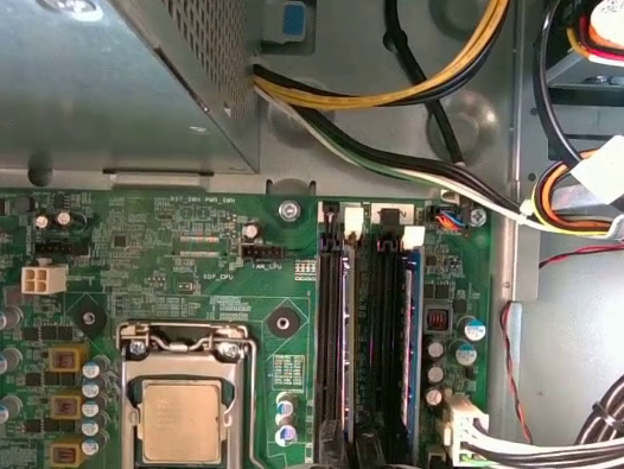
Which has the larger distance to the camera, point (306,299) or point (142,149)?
Point (306,299).
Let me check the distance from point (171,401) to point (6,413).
About 0.066 metres.
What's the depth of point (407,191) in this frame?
About 0.189 metres.
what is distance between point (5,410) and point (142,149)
About 0.121 metres.
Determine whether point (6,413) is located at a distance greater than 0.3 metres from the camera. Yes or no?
No.
